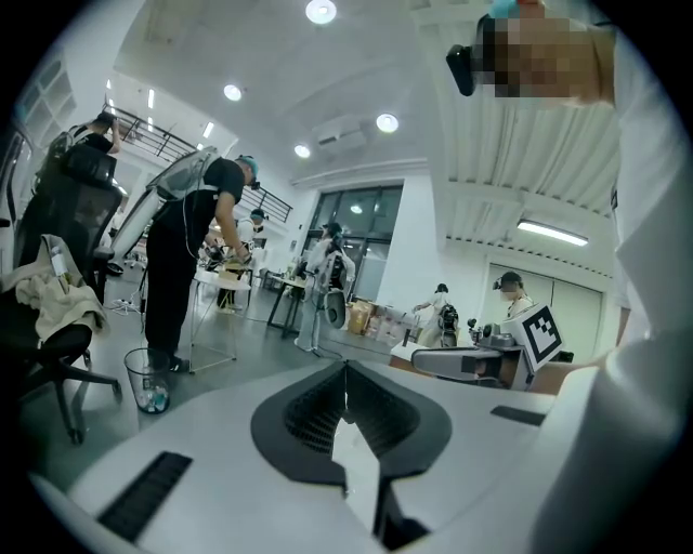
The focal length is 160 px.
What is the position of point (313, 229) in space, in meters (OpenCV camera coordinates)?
(-1.271, -1.862, 6.112)

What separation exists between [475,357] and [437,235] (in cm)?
349.0

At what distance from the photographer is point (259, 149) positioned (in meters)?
4.935

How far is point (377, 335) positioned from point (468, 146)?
11.699 feet

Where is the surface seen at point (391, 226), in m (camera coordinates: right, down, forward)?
(1.348, -1.539, 4.676)

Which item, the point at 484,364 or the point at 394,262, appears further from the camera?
the point at 394,262

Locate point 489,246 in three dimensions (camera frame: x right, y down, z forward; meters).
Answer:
(3.203, -0.712, 2.927)

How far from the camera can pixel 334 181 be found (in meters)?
5.725

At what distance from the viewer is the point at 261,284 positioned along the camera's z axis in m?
5.926

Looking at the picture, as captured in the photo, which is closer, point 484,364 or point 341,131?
point 484,364

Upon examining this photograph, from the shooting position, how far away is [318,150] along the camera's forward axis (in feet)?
16.025

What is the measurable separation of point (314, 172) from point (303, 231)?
2.454 meters

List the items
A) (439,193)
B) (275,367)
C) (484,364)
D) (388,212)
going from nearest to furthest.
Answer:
(484,364), (275,367), (439,193), (388,212)

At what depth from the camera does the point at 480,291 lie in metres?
2.945

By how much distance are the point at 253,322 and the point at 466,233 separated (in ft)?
14.208

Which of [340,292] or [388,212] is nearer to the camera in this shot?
[340,292]

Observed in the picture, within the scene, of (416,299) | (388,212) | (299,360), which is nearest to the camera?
(299,360)

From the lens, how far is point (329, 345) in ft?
7.760

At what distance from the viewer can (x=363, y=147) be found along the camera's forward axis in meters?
4.409

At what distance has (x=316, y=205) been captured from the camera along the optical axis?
6220 millimetres

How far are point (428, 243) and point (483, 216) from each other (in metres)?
1.592

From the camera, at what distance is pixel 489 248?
293.0cm

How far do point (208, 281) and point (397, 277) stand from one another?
12.411 ft
